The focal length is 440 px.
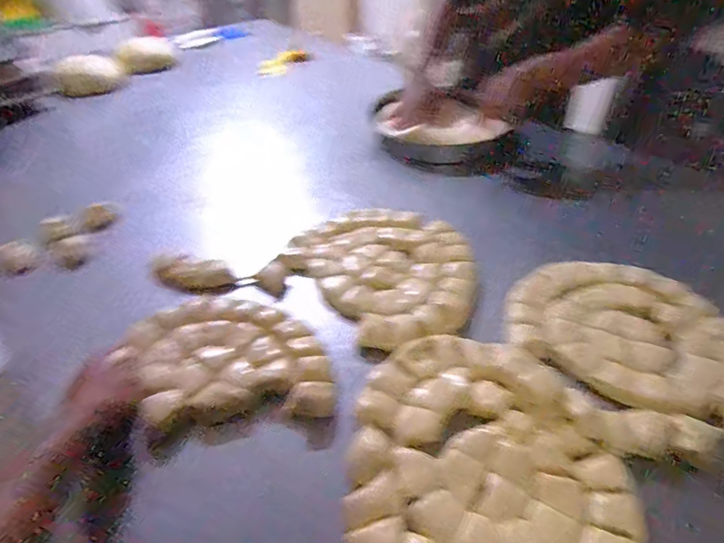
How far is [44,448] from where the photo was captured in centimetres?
38.9

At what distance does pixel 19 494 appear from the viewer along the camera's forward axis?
35.9cm

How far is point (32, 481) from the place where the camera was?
371 mm

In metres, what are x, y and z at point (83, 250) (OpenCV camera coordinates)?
(-0.459, -0.035, 0.755)

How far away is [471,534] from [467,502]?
0.03m

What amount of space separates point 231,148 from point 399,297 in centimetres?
108.9

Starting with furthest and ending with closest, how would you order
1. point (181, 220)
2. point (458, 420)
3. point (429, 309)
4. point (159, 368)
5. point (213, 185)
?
1. point (213, 185)
2. point (181, 220)
3. point (429, 309)
4. point (159, 368)
5. point (458, 420)

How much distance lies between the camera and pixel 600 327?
57.0 centimetres

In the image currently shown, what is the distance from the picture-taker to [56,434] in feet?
1.32

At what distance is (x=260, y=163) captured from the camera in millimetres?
1600

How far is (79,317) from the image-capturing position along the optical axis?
0.82 metres

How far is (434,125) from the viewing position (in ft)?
3.67

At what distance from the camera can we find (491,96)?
108.5 centimetres

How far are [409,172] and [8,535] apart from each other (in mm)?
1094

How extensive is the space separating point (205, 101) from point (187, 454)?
1.26 metres

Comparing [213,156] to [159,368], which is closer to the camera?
[159,368]

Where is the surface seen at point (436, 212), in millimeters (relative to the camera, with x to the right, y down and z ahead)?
(211, -168, 1238)

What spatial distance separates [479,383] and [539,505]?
0.446 ft

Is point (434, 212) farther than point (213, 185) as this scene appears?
No

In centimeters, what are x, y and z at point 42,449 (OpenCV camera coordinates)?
(-26.9, 15.0, 38.7)

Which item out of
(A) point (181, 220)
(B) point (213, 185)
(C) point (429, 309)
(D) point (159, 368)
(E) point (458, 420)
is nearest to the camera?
(E) point (458, 420)

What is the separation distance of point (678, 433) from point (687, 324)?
6.70 inches

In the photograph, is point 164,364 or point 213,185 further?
point 213,185
